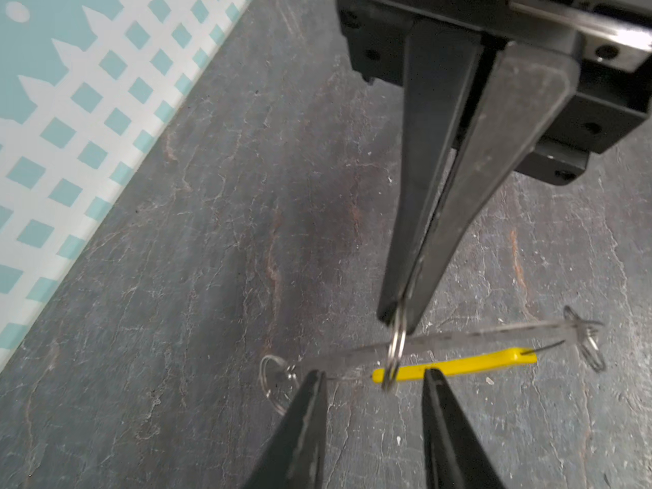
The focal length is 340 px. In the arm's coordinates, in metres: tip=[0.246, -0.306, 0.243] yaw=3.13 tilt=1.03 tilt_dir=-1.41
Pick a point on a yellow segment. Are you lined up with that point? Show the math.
Yellow segment: pixel (462, 366)
Where the gripper would land, going straight down: (442, 408)
Error right in the image ≈ 0.021 m
Error up in the image ≈ 0.028 m
Image right, in the arm's axes = (cos(yaw), sin(yaw)) = (cos(3.13), sin(3.13)) = (-1.000, 0.012)
Image up, in the arm's axes = (-sin(yaw), cos(yaw)) = (-0.012, -1.000)
Move = error right × image right + error up × image up = 0.021 × (-1.000, 0.012) + 0.028 × (-0.012, -1.000) = (-0.021, -0.028) m
New position = tip + move = (0.246, -0.306) + (-0.021, -0.028) = (0.225, -0.334) m
Distance to move = √((-0.021)² + (-0.028)²) = 0.035 m
Lined up (within 0.02 m)? 0.035 ≥ 0.02, so no
